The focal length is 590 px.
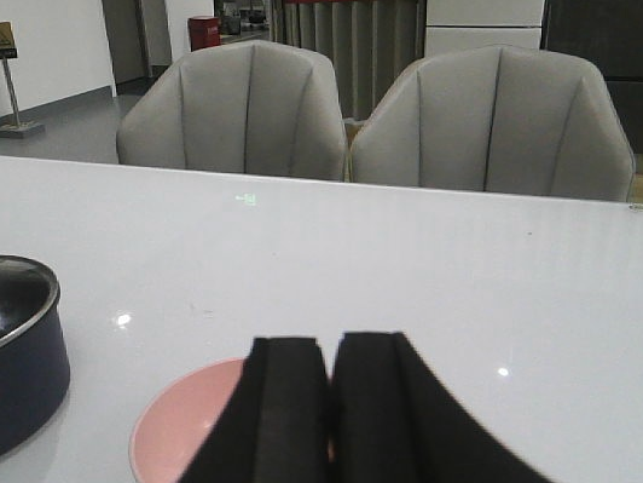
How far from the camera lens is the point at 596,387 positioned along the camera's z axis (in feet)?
1.57

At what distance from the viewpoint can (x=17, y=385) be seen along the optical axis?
0.41 meters

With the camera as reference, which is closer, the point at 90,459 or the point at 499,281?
the point at 90,459

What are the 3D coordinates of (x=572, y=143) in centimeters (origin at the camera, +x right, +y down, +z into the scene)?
(43.0, -16.8, 102.6)

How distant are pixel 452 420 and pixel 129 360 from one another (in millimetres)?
484

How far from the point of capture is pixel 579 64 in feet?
3.50

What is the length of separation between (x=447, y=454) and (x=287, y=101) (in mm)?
1160

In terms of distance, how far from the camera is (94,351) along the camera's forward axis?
0.54 metres

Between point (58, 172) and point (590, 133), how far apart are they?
2.946 feet

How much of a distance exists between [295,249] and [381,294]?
0.15 meters

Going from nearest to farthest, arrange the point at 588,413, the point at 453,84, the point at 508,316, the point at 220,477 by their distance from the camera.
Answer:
the point at 220,477 → the point at 588,413 → the point at 508,316 → the point at 453,84

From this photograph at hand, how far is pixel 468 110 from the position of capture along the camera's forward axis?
1123 millimetres

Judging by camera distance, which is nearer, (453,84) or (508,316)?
(508,316)

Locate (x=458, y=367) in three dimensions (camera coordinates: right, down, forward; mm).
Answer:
(115, 105, 506)

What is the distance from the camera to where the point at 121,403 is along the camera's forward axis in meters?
0.47

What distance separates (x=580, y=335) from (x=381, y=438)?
51.5 centimetres

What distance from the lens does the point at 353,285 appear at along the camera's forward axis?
2.084 ft

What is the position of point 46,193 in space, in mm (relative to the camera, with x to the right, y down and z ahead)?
(-426, -75, 921)

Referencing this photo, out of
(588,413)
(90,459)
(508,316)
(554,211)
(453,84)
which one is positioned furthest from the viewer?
(453,84)

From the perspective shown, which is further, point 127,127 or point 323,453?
point 127,127

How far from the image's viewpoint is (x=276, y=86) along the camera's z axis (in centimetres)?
120.7

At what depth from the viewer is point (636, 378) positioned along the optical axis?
49.0cm
